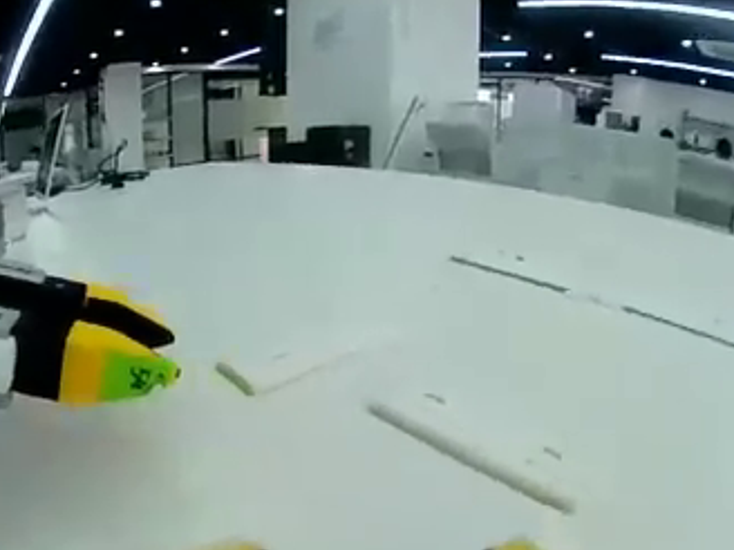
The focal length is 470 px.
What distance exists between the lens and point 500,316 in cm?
32.2

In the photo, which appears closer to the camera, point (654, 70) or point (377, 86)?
point (377, 86)

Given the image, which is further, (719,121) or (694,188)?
(719,121)

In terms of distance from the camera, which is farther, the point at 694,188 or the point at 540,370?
the point at 694,188

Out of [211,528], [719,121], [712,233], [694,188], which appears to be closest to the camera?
[211,528]

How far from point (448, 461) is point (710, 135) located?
650.0cm

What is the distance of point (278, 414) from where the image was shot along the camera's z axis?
0.212 m

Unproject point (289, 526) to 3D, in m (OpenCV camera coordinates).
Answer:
(-0.027, 0.087, 0.146)

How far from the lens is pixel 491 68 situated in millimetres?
5763

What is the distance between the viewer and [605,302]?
0.350 meters

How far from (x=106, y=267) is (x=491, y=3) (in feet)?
18.793

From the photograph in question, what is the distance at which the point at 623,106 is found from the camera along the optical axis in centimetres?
546.5

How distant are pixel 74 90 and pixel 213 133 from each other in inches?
88.06

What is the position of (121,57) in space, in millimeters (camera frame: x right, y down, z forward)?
(-3316, -3070, 5337)

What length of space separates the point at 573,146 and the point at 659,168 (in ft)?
0.776

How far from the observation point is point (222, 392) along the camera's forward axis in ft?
0.753

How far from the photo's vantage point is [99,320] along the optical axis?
19.0 centimetres

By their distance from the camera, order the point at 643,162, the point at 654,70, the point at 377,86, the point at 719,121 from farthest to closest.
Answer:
1. the point at 654,70
2. the point at 719,121
3. the point at 377,86
4. the point at 643,162

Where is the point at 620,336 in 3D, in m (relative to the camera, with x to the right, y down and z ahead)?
(0.175, 0.039, 0.289)

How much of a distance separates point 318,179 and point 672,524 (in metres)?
1.026

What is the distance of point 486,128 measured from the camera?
251.7 centimetres

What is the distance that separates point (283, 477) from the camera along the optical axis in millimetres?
171

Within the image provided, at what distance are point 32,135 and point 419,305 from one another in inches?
274.94
